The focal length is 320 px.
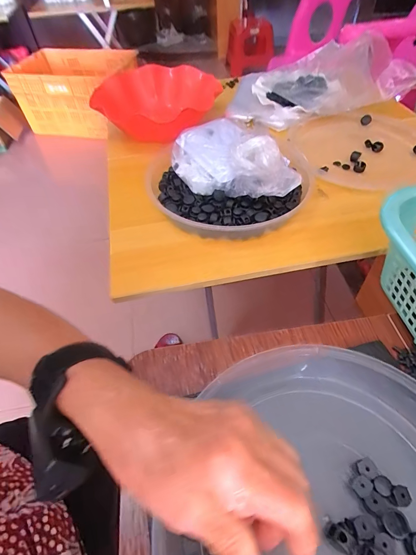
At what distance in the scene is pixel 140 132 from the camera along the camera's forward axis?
568 millimetres

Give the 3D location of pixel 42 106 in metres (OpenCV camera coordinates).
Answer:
(-0.834, -0.861, 1.612)

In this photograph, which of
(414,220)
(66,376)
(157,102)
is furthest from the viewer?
(157,102)

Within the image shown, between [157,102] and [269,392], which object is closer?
[269,392]

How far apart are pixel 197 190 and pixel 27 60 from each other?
1.867m

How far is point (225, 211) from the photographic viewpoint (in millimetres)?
440

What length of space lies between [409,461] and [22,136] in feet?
6.373

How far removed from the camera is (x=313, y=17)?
1.143 metres

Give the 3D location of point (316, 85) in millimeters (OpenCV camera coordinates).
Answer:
(226, -401, 668)

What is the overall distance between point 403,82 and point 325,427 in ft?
1.787

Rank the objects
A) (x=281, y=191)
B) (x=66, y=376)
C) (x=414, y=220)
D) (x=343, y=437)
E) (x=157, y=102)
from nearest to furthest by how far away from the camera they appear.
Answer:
(x=66, y=376) → (x=343, y=437) → (x=414, y=220) → (x=281, y=191) → (x=157, y=102)

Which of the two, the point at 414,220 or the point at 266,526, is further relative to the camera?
the point at 414,220

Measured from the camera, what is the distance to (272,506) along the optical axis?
0.487 feet

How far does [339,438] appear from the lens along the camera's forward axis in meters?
0.266

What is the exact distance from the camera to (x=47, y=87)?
1.496 meters

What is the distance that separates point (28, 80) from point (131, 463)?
1.807m

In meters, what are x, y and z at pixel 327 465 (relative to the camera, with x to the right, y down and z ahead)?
(0.094, 0.149, 0.254)

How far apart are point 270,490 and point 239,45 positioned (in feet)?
9.104

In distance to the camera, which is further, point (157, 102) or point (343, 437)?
point (157, 102)

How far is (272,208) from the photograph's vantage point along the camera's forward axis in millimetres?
442

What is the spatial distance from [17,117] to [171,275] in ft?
5.625

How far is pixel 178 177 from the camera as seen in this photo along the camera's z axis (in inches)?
19.09

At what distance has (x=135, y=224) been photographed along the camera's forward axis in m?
0.452
